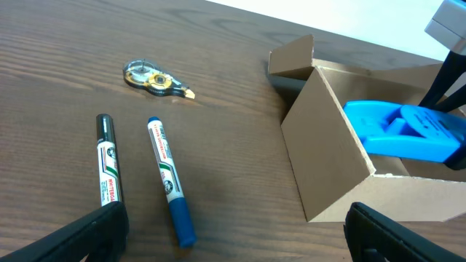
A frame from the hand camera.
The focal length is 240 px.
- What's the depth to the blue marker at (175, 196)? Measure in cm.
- ~20.8 centimeters
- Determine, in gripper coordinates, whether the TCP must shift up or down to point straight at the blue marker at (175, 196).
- down
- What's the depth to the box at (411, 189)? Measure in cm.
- ~19.7 centimeters
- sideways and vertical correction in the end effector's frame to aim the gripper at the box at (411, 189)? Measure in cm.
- 14.9 centimeters to the right, then 5.8 centimeters down
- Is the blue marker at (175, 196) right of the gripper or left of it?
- left
